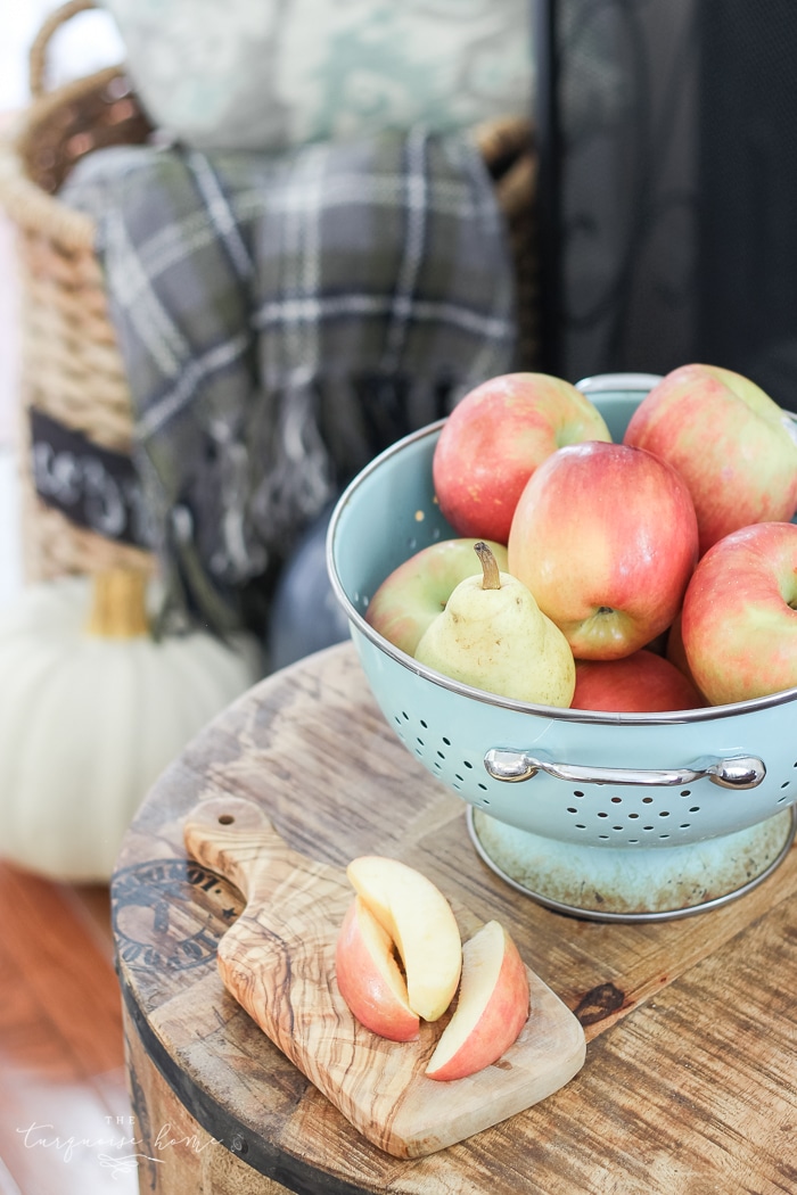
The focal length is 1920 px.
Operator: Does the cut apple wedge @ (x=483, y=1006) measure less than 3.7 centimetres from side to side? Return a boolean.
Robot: True
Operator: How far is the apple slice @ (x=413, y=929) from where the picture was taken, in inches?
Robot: 28.4 inches.
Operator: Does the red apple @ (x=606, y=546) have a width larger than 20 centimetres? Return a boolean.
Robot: False
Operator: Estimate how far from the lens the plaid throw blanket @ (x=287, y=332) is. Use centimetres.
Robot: 136.2 centimetres.
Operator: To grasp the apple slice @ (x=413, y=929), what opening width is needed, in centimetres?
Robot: 2.5 centimetres.
